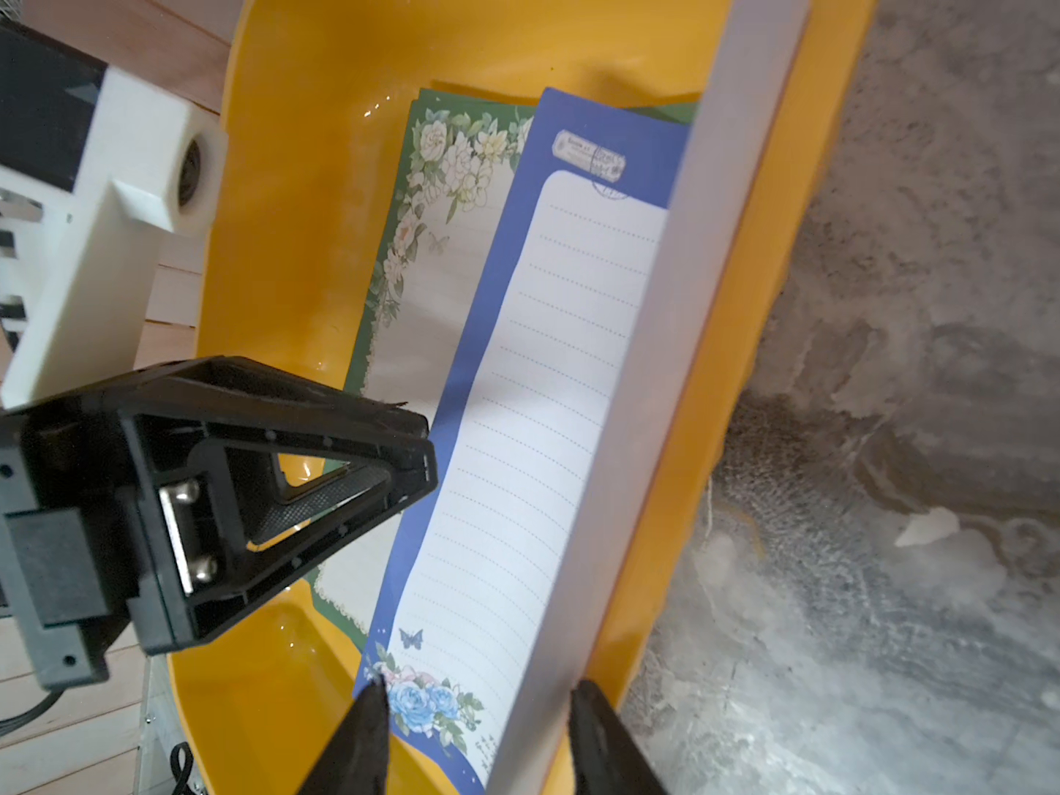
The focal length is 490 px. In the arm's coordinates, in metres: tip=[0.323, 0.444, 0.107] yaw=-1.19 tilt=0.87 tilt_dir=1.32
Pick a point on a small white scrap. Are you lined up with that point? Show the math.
Small white scrap: pixel (931, 525)
Spot straight below the gripper: (670, 604)
Error right in the picture: about 0.062 m
Error up in the picture: about 0.031 m
Picture right, in the arm's axes = (cos(yaw), sin(yaw)) = (cos(-1.19), sin(-1.19)) = (0.372, -0.928)
Picture up, in the arm's axes = (-sin(yaw), cos(yaw)) = (0.928, 0.372)
Move = error right * picture right + error up * picture up = 0.062 * (0.372, -0.928) + 0.031 * (0.928, 0.372) = (0.052, -0.046) m
Target = tip + move = (0.323, 0.444) + (0.052, -0.046) = (0.375, 0.398) m
Length of the move = sqrt(0.052^2 + (-0.046)^2) = 0.069 m
Lined up (within 0.02 m)? 0.069 >= 0.02, so no
